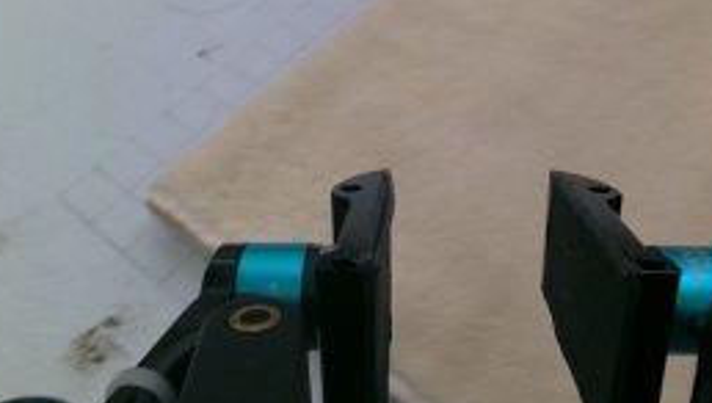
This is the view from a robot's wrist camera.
Which is at less depth: the point at x=277, y=216 or the point at x=569, y=310?
Answer: It's the point at x=569, y=310.
Is it the point at x=166, y=374 or the point at x=514, y=125 that's farther from the camera?
Answer: the point at x=514, y=125
Which one's further back, the point at x=580, y=144 or the point at x=95, y=401?
Answer: Farther: the point at x=580, y=144
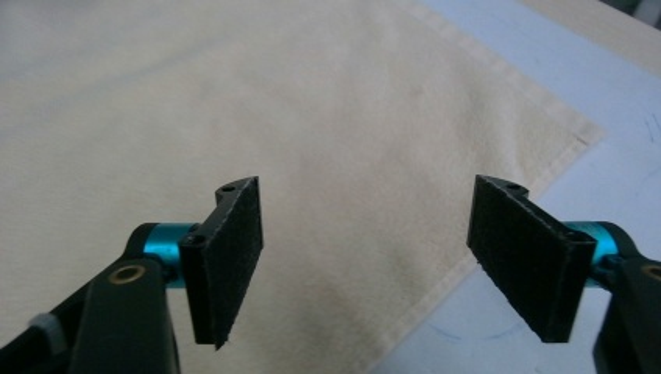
Which is at less depth: the point at x=451, y=324 or the point at x=596, y=268?
Answer: It's the point at x=596, y=268.
Is it the point at x=125, y=103 or the point at x=448, y=328 that's farther from the camera?
Answer: the point at x=125, y=103
